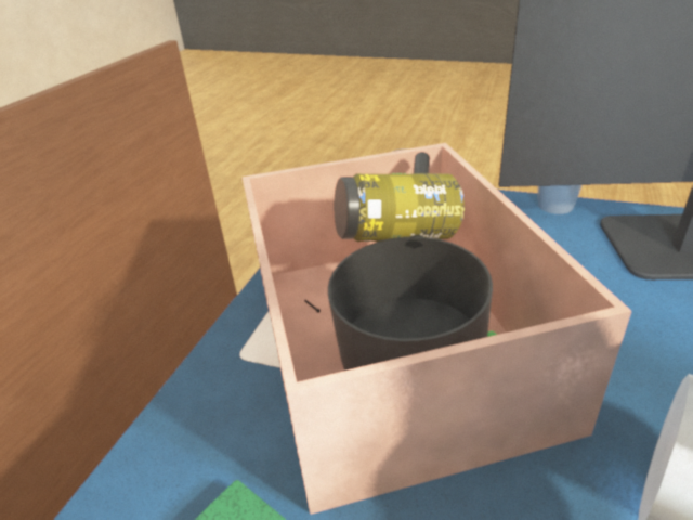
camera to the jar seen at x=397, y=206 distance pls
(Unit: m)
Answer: Approximately 0.585 metres.
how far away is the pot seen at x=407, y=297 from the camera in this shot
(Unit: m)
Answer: Approximately 0.658 metres.
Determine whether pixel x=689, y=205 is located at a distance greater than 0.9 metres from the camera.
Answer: No.
